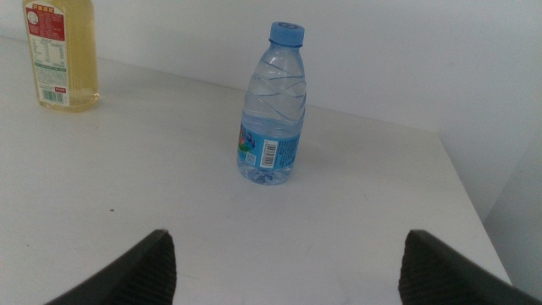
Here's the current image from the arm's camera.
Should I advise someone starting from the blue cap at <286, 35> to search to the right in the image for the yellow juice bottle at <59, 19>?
No
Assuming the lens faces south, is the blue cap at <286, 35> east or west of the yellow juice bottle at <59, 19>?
West
